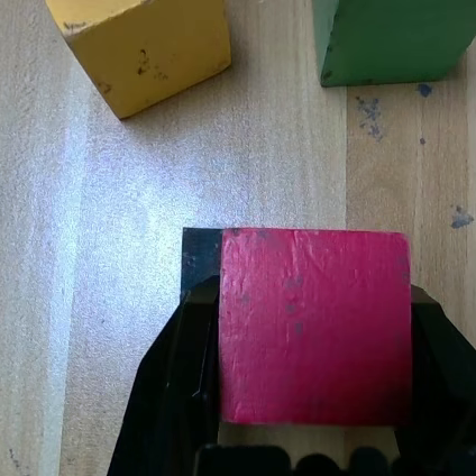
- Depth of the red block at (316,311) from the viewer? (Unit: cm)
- From the viewpoint of this photo, the red block at (316,311) is 9.4 centimetres away.
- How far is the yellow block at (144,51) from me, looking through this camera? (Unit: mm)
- Seen from the camera, the yellow block at (144,51) lies at a depth of 119 millimetres.
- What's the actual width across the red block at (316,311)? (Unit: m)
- A grasp on the red block at (316,311) requires a jaw opening of about 0.040 metres.
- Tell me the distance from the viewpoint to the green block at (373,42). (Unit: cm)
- From the viewpoint of this photo, the green block at (373,42) is 12.3 centimetres away.
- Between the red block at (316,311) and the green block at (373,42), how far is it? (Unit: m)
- A straight line from the green block at (373,42) to the red block at (316,311) would be 0.080 metres long.
